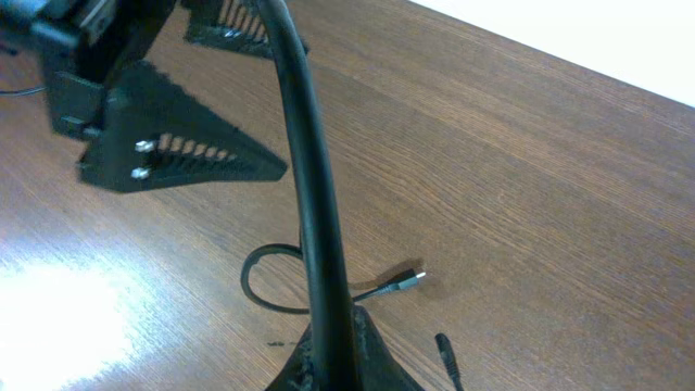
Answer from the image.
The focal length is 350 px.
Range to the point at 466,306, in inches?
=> That's 14.2 in.
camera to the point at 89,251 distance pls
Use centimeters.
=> 45.7 cm, roughly.
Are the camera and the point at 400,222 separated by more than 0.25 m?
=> Yes.
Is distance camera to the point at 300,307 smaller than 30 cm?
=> No.
